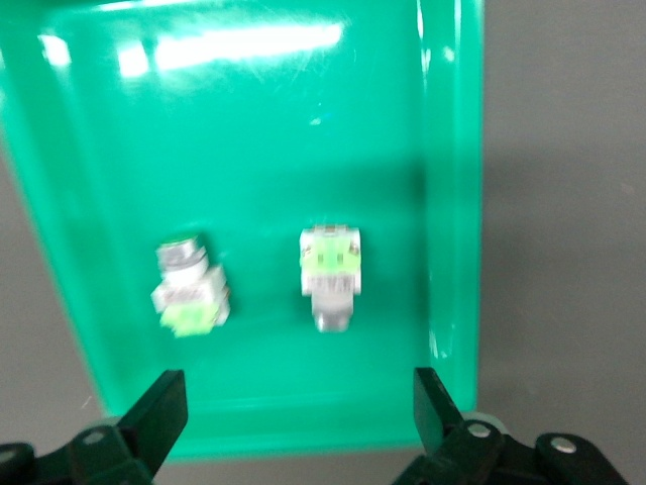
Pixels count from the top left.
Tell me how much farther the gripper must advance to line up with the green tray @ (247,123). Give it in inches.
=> 3.4 in ahead.
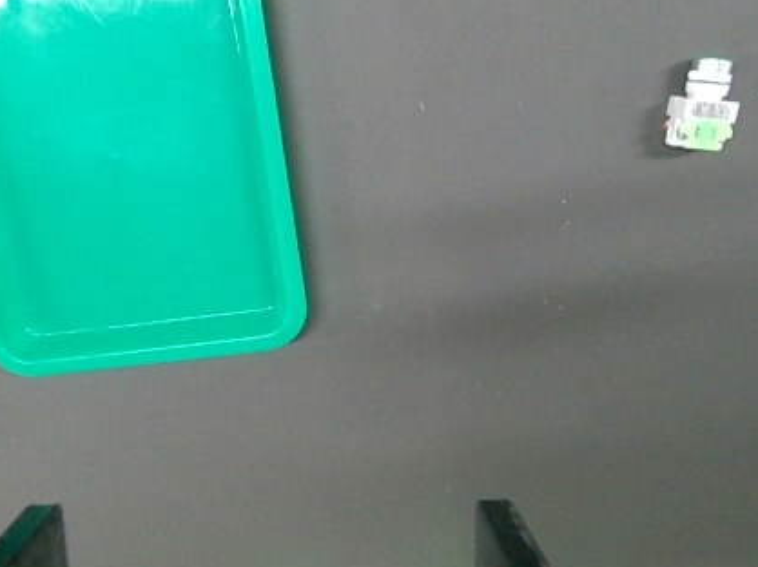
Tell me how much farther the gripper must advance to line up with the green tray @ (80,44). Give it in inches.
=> 14.4 in ahead.
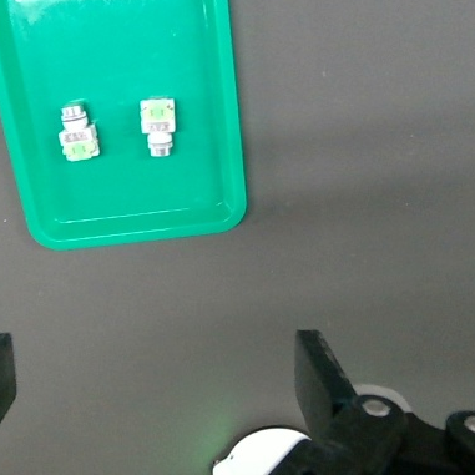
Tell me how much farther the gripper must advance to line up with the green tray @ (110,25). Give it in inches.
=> 15.4 in ahead.
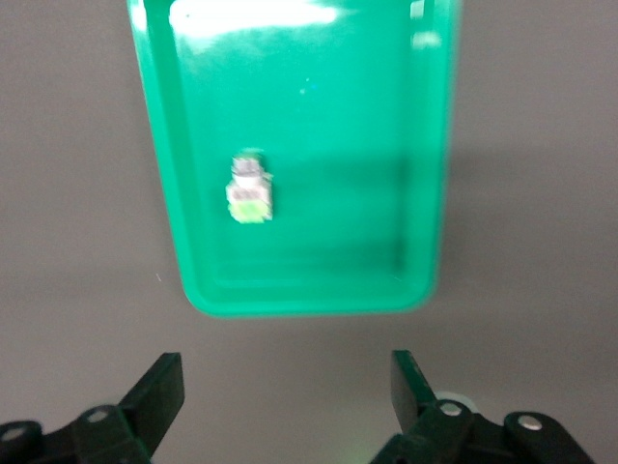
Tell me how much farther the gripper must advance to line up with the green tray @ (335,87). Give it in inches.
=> 7.7 in ahead.
